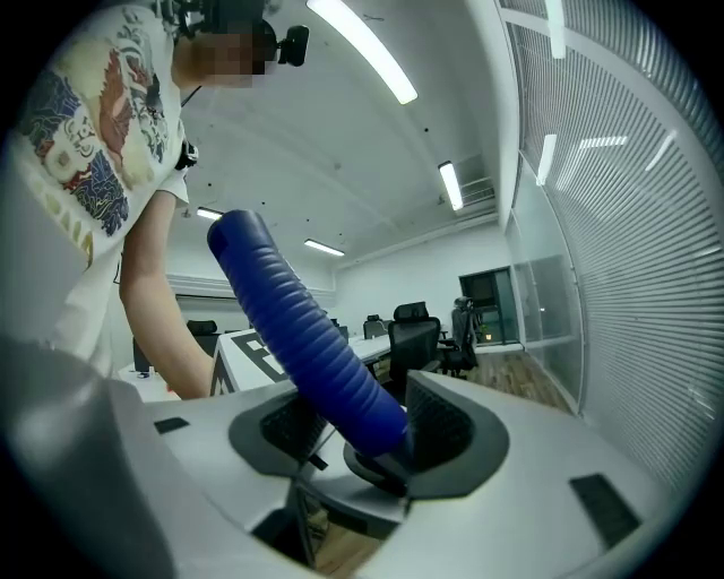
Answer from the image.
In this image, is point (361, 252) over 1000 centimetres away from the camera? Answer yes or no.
no
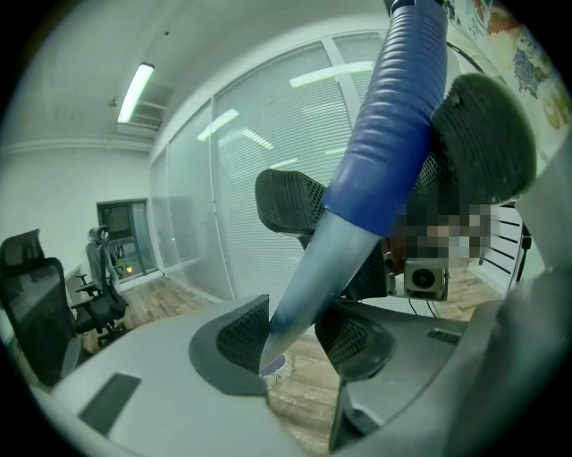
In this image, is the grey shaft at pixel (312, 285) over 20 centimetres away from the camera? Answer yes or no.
no
